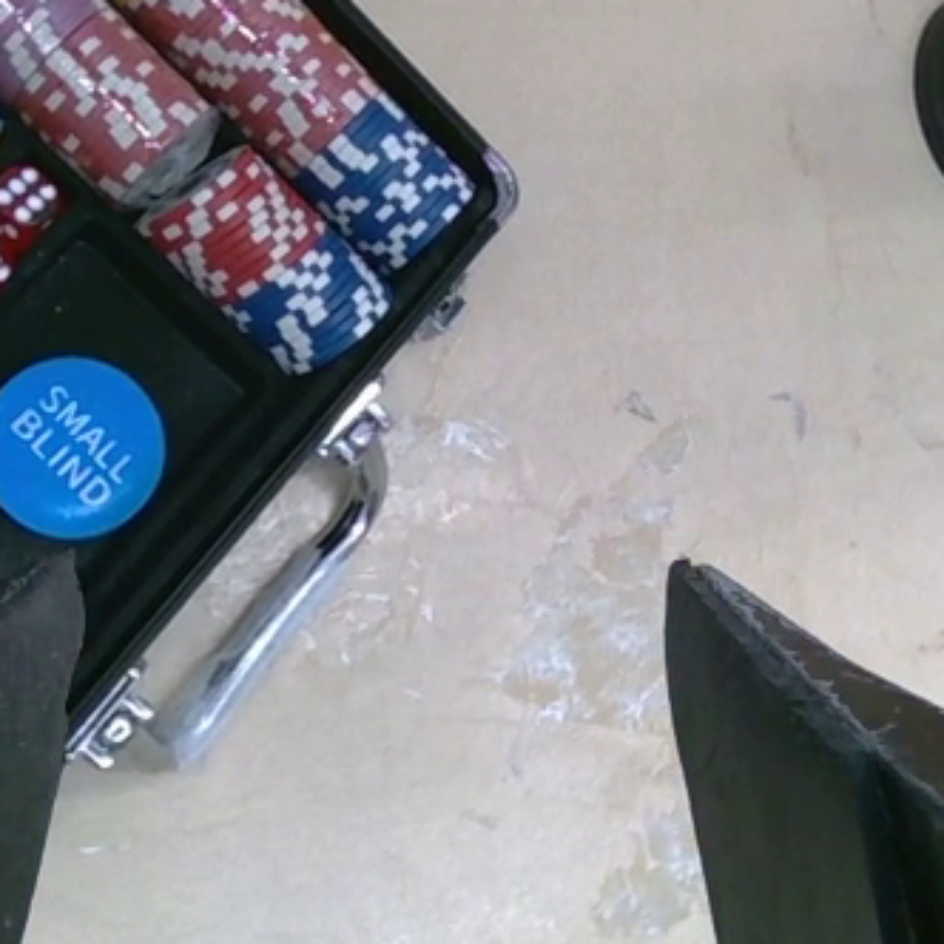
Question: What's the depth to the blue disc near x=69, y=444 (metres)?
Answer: 0.334 metres

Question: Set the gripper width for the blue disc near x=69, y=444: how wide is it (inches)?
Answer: 1.9 inches

